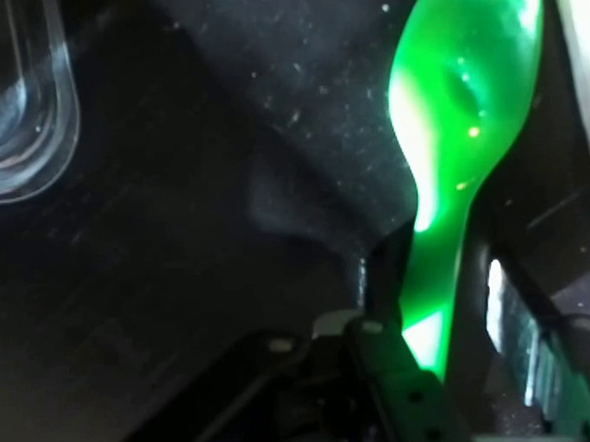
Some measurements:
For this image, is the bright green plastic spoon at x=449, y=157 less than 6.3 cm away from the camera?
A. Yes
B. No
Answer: B.
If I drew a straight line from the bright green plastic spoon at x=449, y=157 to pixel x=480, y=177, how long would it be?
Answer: 0.9 cm
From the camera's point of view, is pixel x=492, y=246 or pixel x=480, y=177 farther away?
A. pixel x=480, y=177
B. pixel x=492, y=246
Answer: B.
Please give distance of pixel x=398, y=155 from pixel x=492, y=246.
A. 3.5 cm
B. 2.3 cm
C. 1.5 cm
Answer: A.
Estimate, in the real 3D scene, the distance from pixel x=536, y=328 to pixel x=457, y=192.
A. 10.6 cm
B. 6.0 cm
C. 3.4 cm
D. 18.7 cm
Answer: C.
